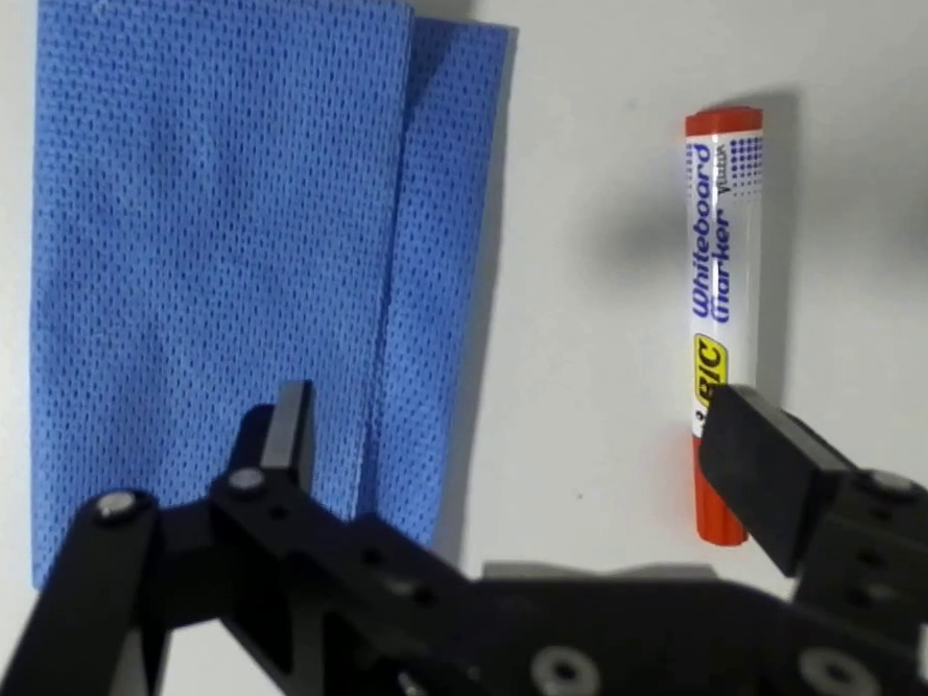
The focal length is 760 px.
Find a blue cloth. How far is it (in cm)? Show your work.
Location: (265, 118)
Opposite edges: (32, 276), (469, 287)
Size in the image = √((469 - 32)² + (287 - 276)²) = 437 px
Actual size ≈ 13.2 cm
Distance from the camera = focal length × actual size / size in the image = 760 × 13.2 / 437 = 23.0 cm
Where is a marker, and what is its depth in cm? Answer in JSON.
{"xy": [724, 130], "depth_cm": 21.3}
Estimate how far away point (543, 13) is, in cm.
22.4
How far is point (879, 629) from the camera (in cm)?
8.1
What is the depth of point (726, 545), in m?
0.246
